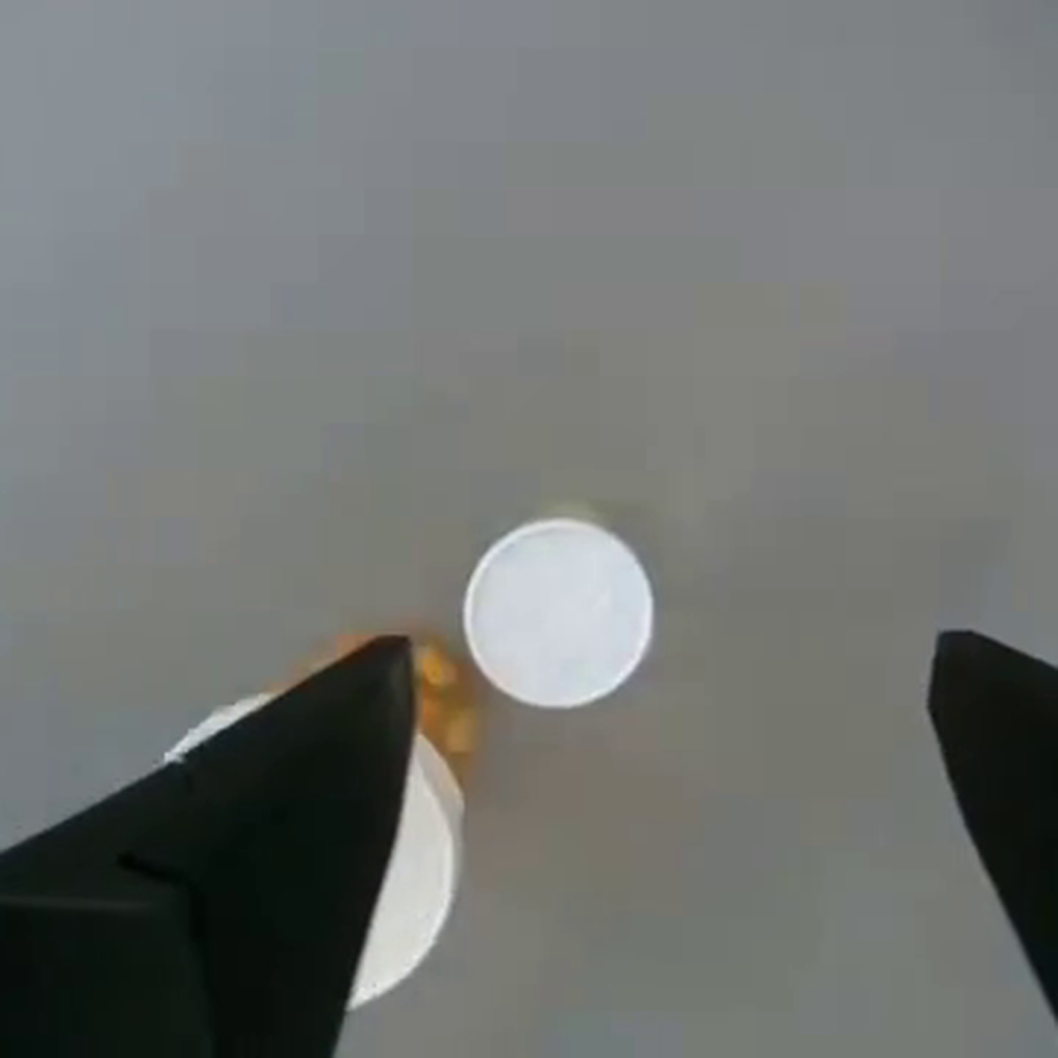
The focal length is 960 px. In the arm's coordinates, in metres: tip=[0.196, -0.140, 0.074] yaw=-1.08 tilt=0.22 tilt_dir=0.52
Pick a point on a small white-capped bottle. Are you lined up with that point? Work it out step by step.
Small white-capped bottle: at (562, 615)
Spot straight below the gripper: (662, 561)
Offset right in the image ≈ -0.016 m
Offset up in the image ≈ 0.003 m
Image right, in the arm's axes = (cos(yaw), sin(yaw)) = (cos(-1.08), sin(-1.08)) = (0.471, -0.882)
Image up, in the arm's axes = (-sin(yaw), cos(yaw)) = (0.882, 0.471)
Move = offset right * image right + offset up * image up = -0.016 * (0.471, -0.882) + 0.003 * (0.882, 0.471) = (-0.005, 0.016) m
Target = tip + move = (0.196, -0.140) + (-0.005, 0.016) = (0.191, -0.124) m
Distance to move = sqrt((-0.005)^2 + 0.016^2) = 0.017 m
Lined up (within 0.02 m)? 0.017 < 0.02, so yes
